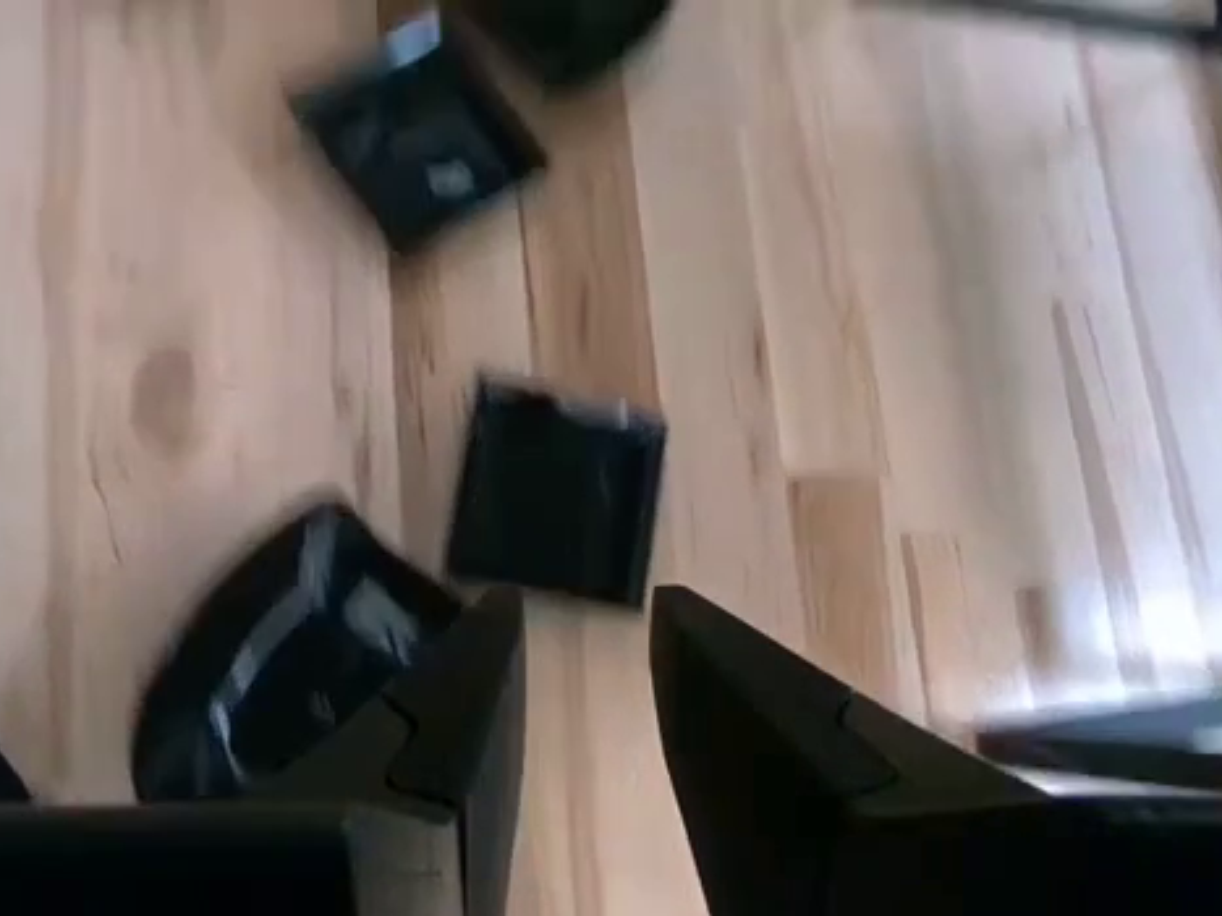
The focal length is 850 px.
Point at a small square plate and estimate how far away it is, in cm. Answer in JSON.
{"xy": [558, 495], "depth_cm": 25.3}
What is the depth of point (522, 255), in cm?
27.8
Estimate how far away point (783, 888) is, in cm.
6.7
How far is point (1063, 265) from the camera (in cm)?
34.6
